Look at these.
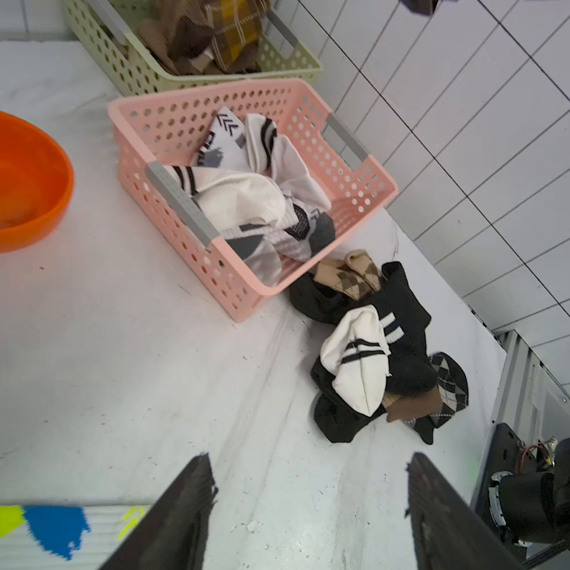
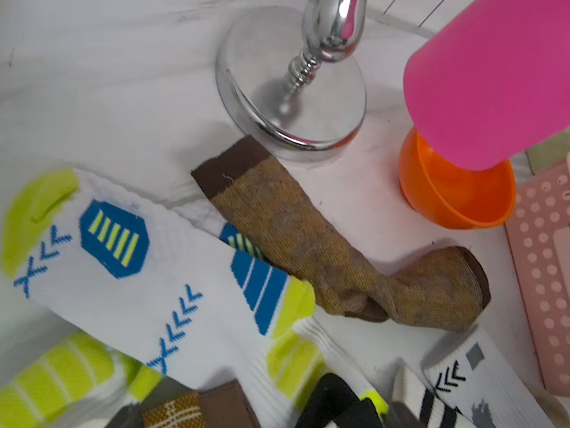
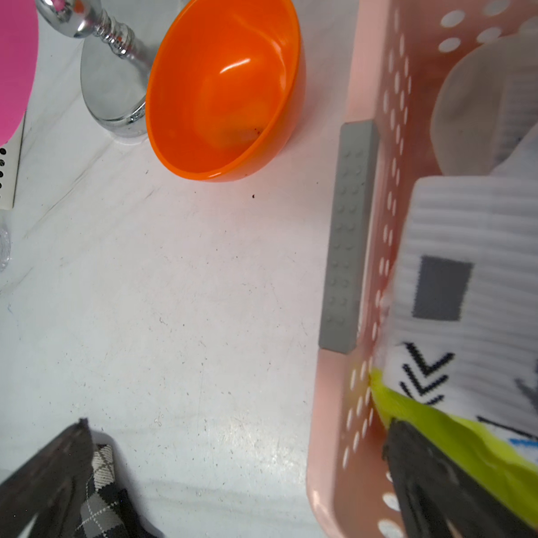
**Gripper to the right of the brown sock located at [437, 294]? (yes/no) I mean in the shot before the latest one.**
no

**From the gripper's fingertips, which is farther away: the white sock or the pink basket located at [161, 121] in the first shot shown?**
the pink basket

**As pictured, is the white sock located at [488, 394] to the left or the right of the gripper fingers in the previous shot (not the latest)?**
right

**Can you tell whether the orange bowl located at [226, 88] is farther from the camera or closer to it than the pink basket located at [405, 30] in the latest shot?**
farther

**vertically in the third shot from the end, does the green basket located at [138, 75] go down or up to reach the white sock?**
down

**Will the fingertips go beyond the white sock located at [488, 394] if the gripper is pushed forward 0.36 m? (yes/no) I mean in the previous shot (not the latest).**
yes

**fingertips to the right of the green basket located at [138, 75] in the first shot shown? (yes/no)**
yes

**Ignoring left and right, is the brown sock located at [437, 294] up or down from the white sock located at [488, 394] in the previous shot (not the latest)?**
up

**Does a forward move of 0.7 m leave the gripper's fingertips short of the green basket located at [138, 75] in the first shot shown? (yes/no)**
no

